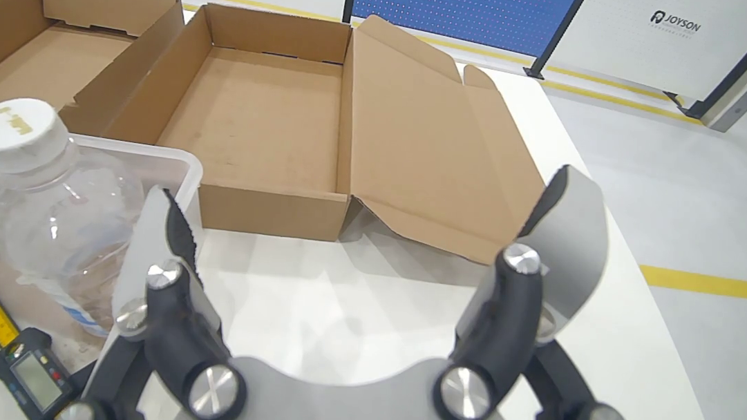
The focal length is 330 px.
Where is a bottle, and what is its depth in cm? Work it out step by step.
Position in the image: (65, 206)
Edges: (10, 264), (100, 152)
Apparent size = √((100 - 10)² + (264 - 152)²) = 144 px
Real size ≈ 6.3 cm
Depth = focal length · real size / apparent size = 330 · 6.3 / 144 = 14.4 cm
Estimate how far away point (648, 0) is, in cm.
202.0
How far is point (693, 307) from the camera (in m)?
1.208
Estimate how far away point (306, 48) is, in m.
0.503
